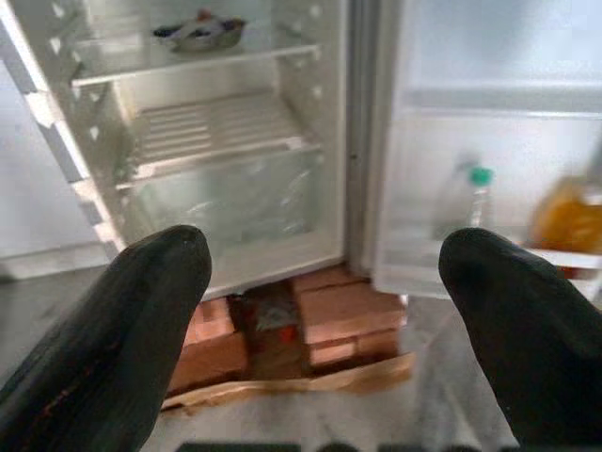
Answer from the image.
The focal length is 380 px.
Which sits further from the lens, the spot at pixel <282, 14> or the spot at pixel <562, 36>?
spot at pixel <282, 14>
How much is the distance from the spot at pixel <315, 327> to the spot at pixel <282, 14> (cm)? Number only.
60.2
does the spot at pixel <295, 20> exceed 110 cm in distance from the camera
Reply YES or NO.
NO
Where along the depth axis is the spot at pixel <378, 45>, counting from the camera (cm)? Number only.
49.0
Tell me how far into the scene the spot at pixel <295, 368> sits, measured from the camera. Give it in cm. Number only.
86.3
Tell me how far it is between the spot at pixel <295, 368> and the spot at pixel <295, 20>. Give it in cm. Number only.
71.1
